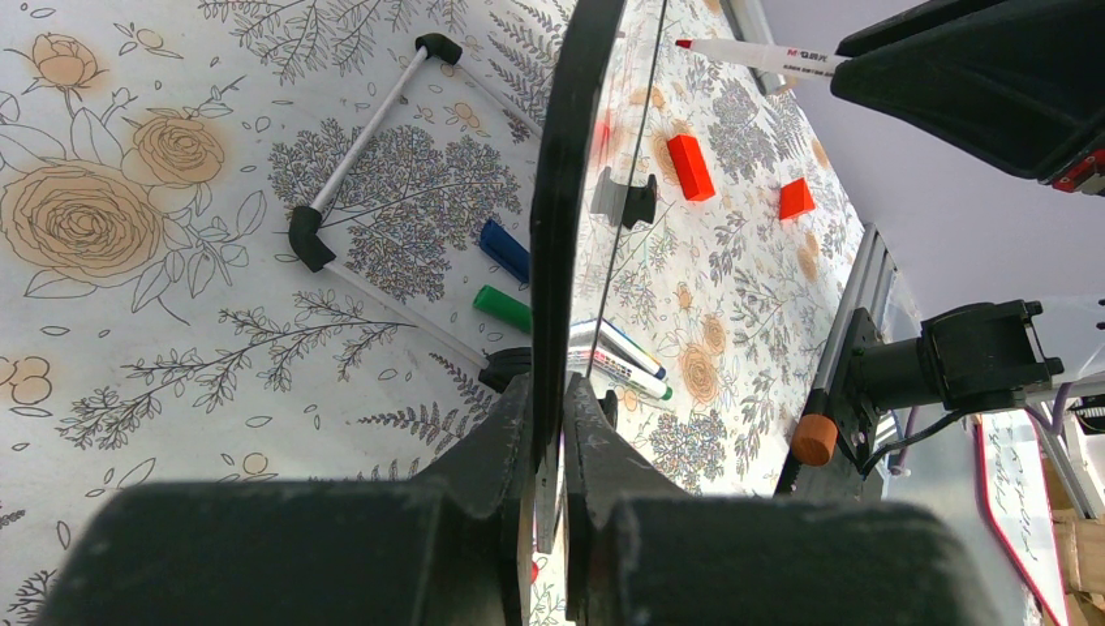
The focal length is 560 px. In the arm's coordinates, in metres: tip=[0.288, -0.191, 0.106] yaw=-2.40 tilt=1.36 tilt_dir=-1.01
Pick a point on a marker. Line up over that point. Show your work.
Marker: pixel (803, 64)
Spot straight below the gripper: (385, 445)
Offset right in the image ≈ 0.087 m
Offset up in the image ≈ 0.138 m
Image right, in the arm's axes = (cos(yaw), sin(yaw)) = (cos(-2.40), sin(-2.40)) = (-0.737, -0.675)
Image up, in the arm's axes = (-sin(yaw), cos(yaw)) = (0.675, -0.737)
Move = offset right · image right + offset up · image up = 0.087 · (-0.737, -0.675) + 0.138 · (0.675, -0.737) = (0.029, -0.160) m
Goal = tip + move = (0.288, -0.191) + (0.029, -0.160) = (0.317, -0.351) m
Distance to move = √(0.029² + (-0.160)²) = 0.163 m
Lined up before the move (within 0.02 m)? 0.163 ≥ 0.02, so no
